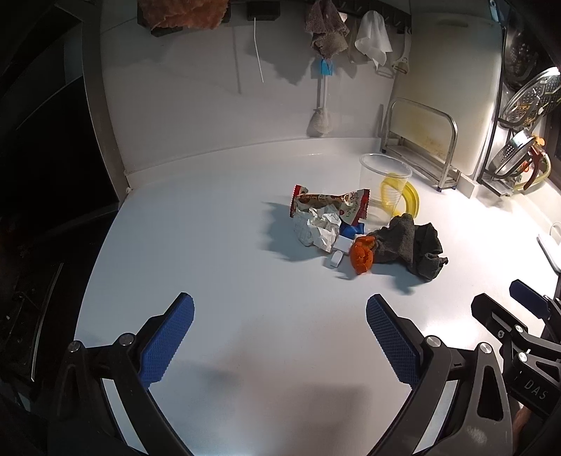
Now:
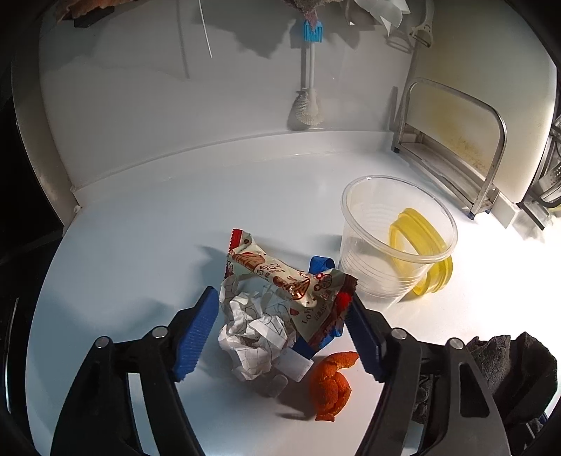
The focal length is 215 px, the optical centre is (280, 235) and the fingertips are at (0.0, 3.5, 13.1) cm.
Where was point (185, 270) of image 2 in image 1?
[258, 214]
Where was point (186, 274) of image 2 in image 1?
[259, 216]
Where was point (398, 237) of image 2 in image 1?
[386, 188]
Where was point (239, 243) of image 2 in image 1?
[299, 193]
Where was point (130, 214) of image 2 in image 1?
[192, 189]
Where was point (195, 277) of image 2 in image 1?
[268, 216]
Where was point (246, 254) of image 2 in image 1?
[305, 195]
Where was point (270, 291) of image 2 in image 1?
[327, 207]
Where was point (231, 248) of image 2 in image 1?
[294, 195]
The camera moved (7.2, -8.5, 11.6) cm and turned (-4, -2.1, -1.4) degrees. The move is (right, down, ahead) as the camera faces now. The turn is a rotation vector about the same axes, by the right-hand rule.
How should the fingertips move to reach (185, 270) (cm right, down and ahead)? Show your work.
Match in image 1: (258, 214)
Lens distortion: too large to triangulate
Depth: about 18.9 cm
Right of the camera: about -9.1 cm
Down from the camera: about 3.4 cm
From the fingertips = (right, down, depth) - fingertips = (-9.1, 3.4, 18.9) - (0.0, 3.5, 13.1) = (-9.1, -0.1, 5.8) cm
Between the fingers? no
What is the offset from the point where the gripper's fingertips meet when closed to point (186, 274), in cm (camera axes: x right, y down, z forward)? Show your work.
Match in image 1: (259, 216)
Lens distortion: too large to triangulate
Depth: about 18.7 cm
Right of the camera: about -8.9 cm
Down from the camera: about 3.7 cm
From the fingertips = (right, down, depth) - fingertips = (-8.9, 3.7, 18.7) - (0.0, 3.5, 13.1) = (-8.9, 0.2, 5.6) cm
Between the fingers? no
